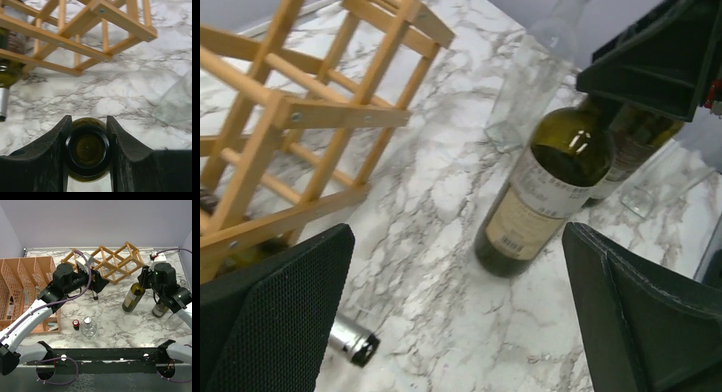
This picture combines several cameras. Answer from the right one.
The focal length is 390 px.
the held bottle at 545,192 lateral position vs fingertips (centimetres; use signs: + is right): 6.6
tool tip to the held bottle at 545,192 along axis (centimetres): 11.9
